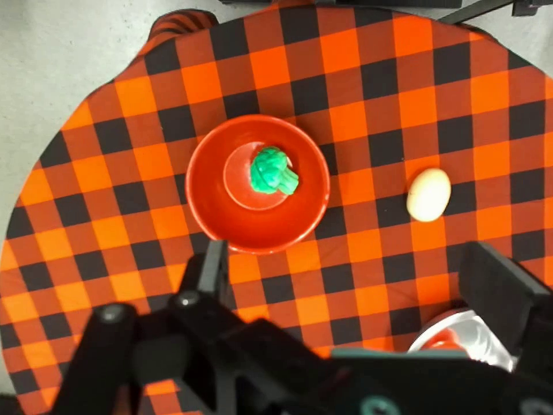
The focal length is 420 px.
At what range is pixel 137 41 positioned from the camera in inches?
49.13

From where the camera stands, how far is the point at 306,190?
0.527 meters

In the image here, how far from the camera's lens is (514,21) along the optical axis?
1.152 meters

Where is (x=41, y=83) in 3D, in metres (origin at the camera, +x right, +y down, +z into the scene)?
(-0.729, -0.386, 1.293)

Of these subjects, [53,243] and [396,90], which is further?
[53,243]

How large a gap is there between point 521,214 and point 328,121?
0.271 m

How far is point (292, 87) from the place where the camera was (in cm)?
50.6

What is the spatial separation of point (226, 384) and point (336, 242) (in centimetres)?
47.5

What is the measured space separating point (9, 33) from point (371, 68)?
124.1 cm

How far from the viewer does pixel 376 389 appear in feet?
0.257

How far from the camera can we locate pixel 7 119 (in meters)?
1.331

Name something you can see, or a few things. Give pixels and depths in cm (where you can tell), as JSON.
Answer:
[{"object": "silver bowl", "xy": [488, 339]}, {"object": "egg", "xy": [429, 195], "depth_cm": 51.6}]

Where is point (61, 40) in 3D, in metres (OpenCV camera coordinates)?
(-0.646, -0.501, 1.253)

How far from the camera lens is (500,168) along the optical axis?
1.728ft

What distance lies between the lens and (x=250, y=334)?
9.5 cm

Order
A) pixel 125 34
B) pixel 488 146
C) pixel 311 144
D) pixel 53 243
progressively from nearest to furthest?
1. pixel 311 144
2. pixel 488 146
3. pixel 53 243
4. pixel 125 34

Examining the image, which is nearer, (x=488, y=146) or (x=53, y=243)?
(x=488, y=146)

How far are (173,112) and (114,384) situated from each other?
1.542ft
